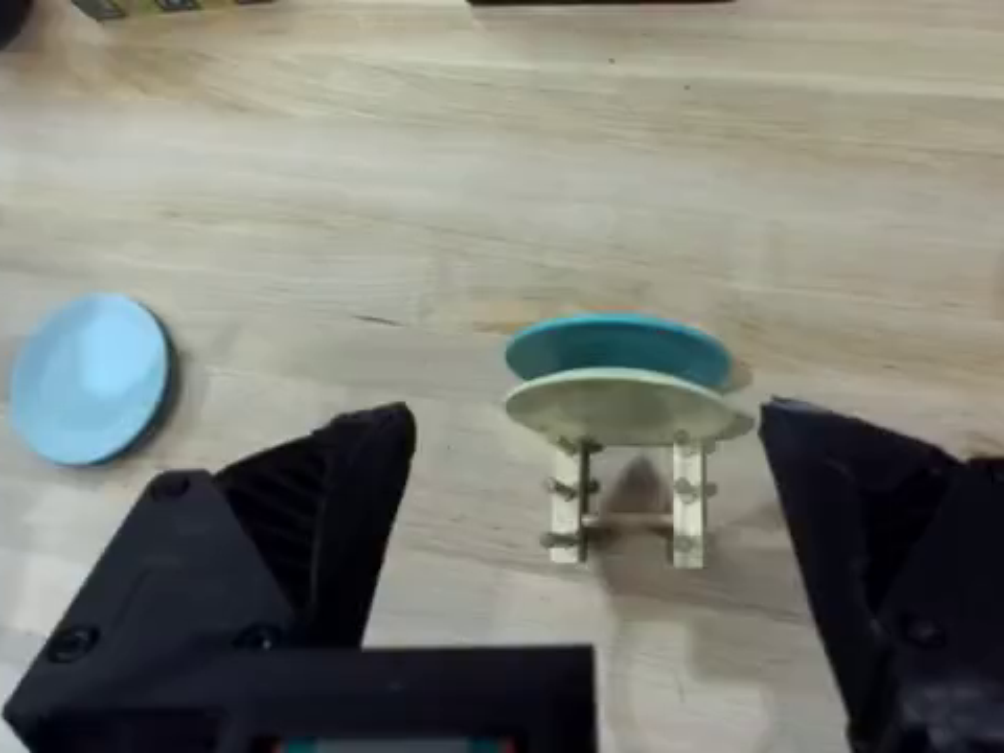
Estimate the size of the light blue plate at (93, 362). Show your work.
Actual size ≈ 11.6 cm
Opposite edges: (29, 442), (153, 318)
Size in pixels = √((153 - 29)² + (442 - 318)²) = 175 px
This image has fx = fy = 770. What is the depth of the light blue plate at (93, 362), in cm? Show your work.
Distance = focal length · actual size / size in pixels = 770 · 11.6 / 175 = 51.0 cm
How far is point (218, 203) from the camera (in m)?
0.527
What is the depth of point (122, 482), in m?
0.493
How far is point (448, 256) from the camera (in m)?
0.489
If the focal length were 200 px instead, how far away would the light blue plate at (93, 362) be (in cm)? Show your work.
Distance = focal length · actual size / size in pixels = 200 · 11.6 / 175 = 13.3 cm
